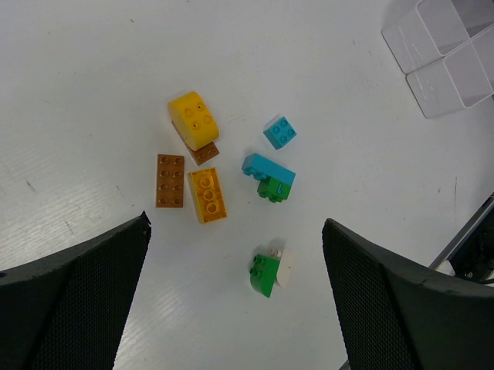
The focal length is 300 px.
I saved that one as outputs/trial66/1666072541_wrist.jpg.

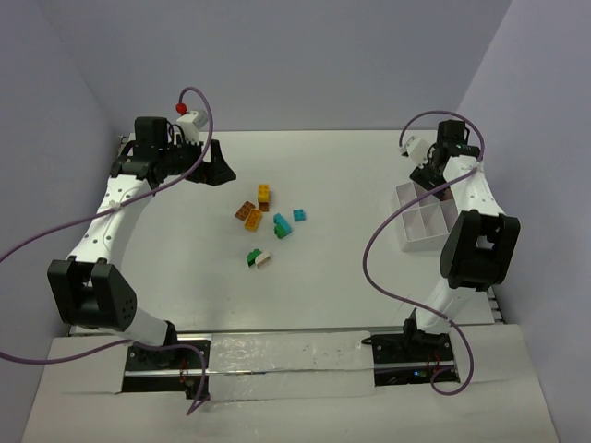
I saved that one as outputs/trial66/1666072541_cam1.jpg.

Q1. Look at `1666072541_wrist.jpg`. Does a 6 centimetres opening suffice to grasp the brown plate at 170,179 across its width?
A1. yes

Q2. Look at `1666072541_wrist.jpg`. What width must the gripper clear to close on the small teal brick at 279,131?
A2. 3.7 centimetres

